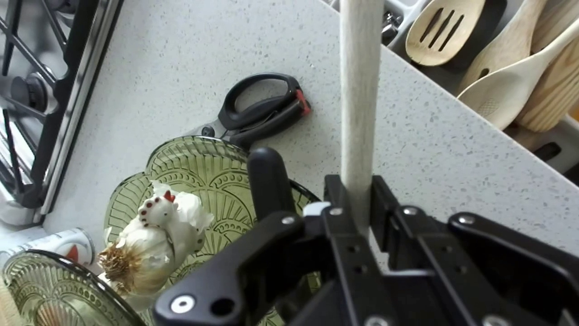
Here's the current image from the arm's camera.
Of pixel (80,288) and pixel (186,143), pixel (80,288) is higher.
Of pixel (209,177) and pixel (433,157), pixel (209,177) is higher.
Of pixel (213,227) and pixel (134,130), pixel (213,227) is higher.
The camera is 321 mm above the countertop.
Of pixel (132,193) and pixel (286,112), pixel (286,112) is lower.
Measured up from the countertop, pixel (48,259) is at 230 mm.
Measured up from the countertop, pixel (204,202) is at 114 mm.
